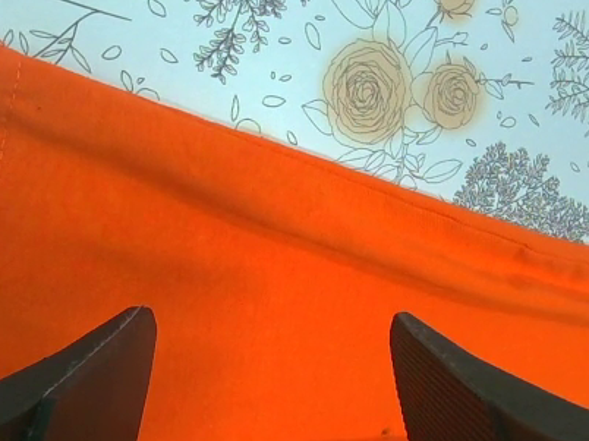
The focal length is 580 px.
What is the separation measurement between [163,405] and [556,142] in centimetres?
20.9

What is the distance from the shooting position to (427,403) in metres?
0.111

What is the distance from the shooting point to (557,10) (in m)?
0.259

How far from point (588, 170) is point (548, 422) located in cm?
23.9

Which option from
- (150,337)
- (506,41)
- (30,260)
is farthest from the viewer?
(506,41)

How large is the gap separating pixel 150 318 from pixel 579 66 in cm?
22.8

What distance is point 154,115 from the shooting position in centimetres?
18.0

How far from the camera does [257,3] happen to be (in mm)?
200

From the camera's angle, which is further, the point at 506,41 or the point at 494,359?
the point at 494,359

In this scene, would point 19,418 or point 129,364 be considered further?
point 129,364

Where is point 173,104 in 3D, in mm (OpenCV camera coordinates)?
(-40, -38, 192)

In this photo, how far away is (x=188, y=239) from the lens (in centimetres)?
19.9

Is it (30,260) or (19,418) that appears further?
(30,260)

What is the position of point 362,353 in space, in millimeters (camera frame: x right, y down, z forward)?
(28, 56, 239)

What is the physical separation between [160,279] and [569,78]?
0.669ft

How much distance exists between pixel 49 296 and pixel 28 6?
8.9 centimetres

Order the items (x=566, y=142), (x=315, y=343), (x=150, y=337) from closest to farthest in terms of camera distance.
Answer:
(x=150, y=337) < (x=315, y=343) < (x=566, y=142)

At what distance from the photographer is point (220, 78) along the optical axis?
19.8cm

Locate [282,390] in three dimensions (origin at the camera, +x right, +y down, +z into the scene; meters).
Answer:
(-0.005, 0.067, 0.224)

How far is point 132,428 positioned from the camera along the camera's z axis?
0.418 feet

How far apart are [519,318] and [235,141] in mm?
168

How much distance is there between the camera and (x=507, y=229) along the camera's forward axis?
0.261 meters

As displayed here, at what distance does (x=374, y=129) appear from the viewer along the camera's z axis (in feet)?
0.746
